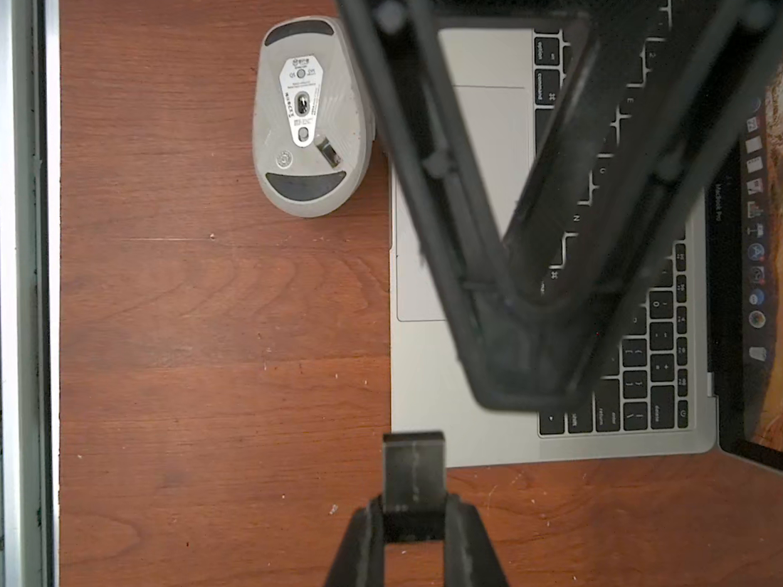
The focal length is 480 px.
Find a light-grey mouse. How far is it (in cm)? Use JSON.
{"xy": [314, 115], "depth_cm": 25.3}
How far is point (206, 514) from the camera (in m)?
0.292
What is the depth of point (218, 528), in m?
0.293
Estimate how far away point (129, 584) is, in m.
0.287
